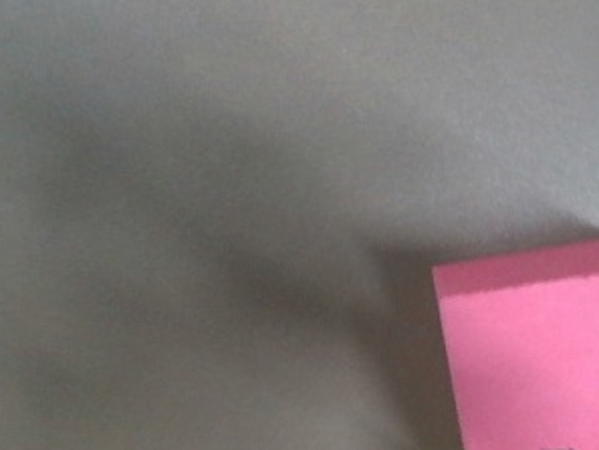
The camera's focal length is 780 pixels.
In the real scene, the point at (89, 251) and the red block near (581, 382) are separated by 154 mm, point to point.
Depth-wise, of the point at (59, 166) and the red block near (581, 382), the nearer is the red block near (581, 382).
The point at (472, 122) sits 238 mm from the camera.
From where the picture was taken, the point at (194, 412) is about 253 mm away.
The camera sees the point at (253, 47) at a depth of 244 mm.
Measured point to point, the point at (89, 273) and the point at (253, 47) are 88 mm apart.
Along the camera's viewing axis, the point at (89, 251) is 254 mm out.
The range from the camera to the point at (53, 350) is 257 mm.
